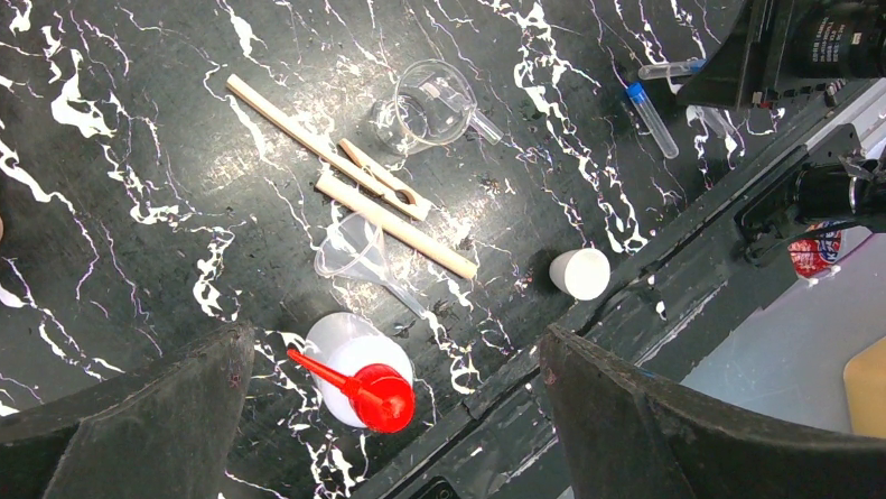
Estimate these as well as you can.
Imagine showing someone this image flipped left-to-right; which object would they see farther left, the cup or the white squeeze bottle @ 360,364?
the cup
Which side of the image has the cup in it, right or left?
right
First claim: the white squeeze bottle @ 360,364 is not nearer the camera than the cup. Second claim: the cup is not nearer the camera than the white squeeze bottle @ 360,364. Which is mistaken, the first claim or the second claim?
the first claim
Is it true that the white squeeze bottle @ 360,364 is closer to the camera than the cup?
yes
